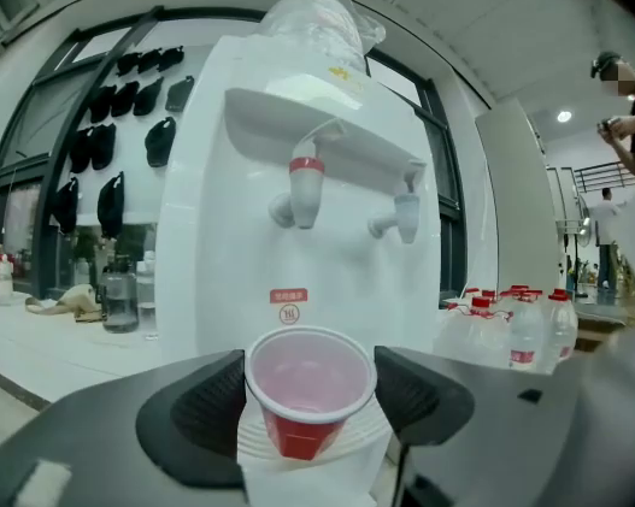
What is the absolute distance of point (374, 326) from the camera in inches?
7.86

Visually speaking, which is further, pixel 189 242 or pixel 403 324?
pixel 403 324

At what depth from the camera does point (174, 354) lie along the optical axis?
0.088 m

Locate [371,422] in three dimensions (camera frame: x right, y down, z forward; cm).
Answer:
(6.3, 18.6, 15.3)

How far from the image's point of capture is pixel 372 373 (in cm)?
7.6

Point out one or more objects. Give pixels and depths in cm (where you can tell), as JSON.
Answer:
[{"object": "red tap", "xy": [305, 186], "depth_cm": 11.4}, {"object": "cup", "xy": [307, 390]}]

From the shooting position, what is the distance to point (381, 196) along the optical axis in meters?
0.216

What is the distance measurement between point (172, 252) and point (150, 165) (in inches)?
28.41

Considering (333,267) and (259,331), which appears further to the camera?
(333,267)

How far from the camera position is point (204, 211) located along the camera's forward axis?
4.28 inches

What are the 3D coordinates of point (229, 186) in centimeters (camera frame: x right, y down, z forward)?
(-6.9, -5.5, 13.2)

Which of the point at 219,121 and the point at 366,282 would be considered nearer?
the point at 219,121

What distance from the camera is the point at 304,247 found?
0.167 m

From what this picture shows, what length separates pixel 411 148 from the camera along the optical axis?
0.647 ft

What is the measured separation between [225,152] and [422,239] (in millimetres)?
238

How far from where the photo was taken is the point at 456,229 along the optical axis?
1296 mm

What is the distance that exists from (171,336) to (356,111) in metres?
0.248

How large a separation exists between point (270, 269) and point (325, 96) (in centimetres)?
17.0
